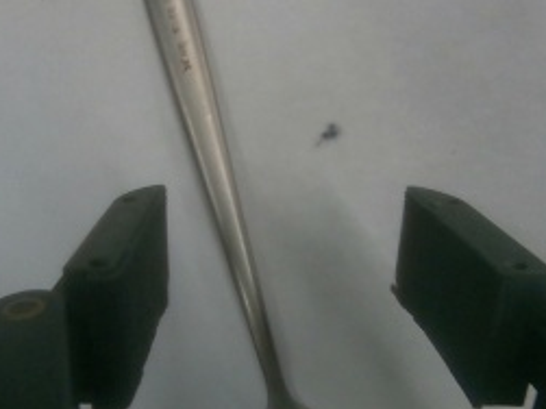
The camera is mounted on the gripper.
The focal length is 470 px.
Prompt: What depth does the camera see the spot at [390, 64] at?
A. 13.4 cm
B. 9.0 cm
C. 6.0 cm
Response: A.

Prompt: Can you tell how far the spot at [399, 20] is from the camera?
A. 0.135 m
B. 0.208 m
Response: A.

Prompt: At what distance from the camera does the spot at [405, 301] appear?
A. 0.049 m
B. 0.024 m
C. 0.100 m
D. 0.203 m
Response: C.

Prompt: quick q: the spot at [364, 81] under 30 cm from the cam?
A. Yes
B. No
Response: A.

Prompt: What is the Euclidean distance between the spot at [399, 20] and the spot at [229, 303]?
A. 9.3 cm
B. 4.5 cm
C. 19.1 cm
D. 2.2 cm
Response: A.

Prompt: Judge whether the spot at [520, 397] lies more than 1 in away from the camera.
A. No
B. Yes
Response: B.

